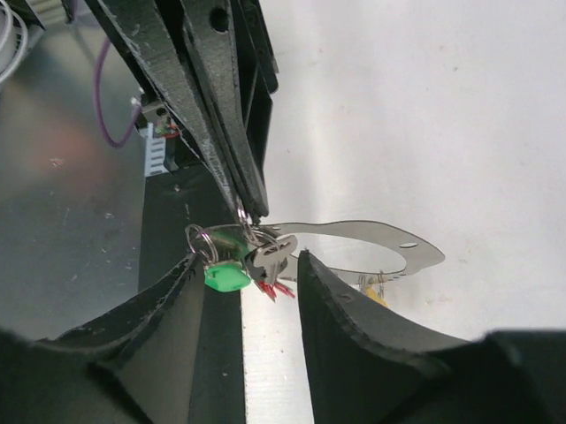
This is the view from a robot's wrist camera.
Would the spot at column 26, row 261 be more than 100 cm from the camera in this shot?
No.

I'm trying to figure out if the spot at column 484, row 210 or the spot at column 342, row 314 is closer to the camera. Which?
spot at column 342, row 314

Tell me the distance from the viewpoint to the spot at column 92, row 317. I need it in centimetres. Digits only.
44.2

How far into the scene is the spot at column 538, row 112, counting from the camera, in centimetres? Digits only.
41.8

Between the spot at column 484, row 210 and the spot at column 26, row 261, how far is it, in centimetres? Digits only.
56.2

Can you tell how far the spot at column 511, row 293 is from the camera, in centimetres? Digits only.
36.5

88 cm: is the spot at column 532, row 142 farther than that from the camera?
No.

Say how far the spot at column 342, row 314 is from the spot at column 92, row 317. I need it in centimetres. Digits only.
44.4

